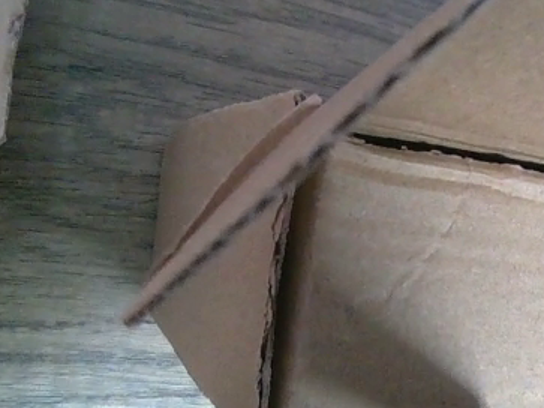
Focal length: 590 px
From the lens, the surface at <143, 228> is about 16.3 cm away.
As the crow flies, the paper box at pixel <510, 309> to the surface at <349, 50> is 12.1 cm.
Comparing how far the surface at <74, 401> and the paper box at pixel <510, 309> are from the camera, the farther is the surface at <74, 401>.
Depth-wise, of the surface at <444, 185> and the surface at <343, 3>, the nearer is the surface at <444, 185>.
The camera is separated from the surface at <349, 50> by 18.9 cm.
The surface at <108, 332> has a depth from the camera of 15.9 cm.
